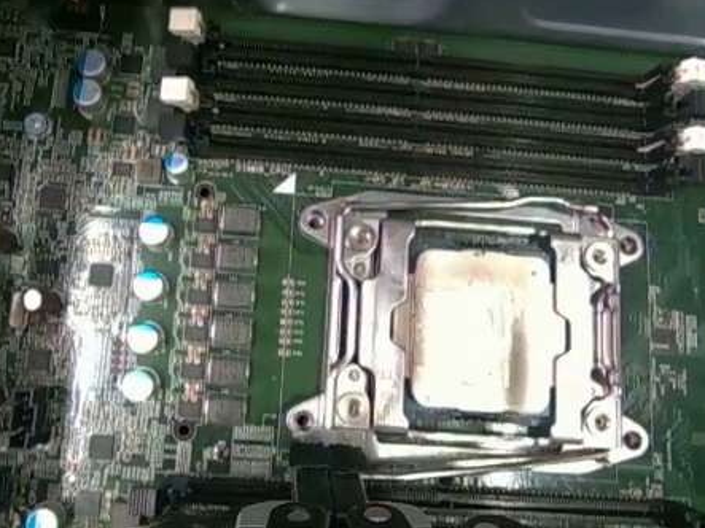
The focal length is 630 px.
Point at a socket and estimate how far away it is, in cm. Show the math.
Location: (341, 318)
Opposite edges: (327, 335), (619, 335)
Size in the image = 619 - 327 = 292 px
True size ~ 8.4 cm
Distance = focal length * true size / size in the image = 630 * 8.4 / 292 = 18.1 cm
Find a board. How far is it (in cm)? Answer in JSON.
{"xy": [258, 271], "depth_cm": 18.2}
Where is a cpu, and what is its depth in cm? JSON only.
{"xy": [482, 328], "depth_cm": 17.5}
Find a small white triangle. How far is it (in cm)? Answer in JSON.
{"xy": [284, 183], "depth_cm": 18.6}
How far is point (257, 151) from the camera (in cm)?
18.6
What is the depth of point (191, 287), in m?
0.179
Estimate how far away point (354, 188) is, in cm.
18.7
